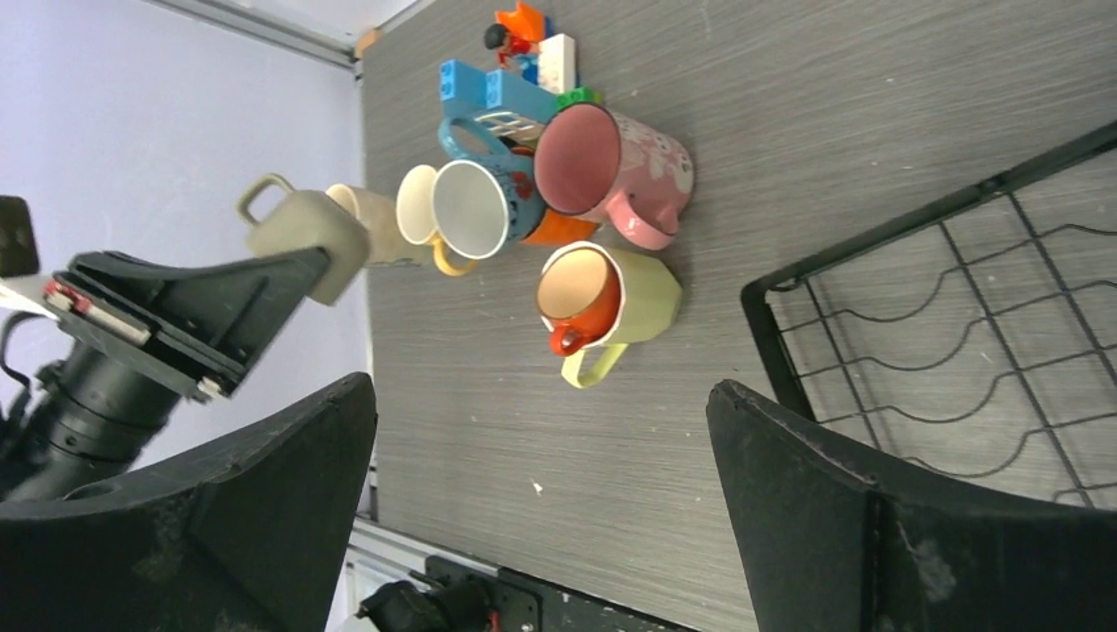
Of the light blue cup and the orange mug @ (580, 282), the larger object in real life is the light blue cup.
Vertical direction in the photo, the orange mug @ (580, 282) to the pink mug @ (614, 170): up.
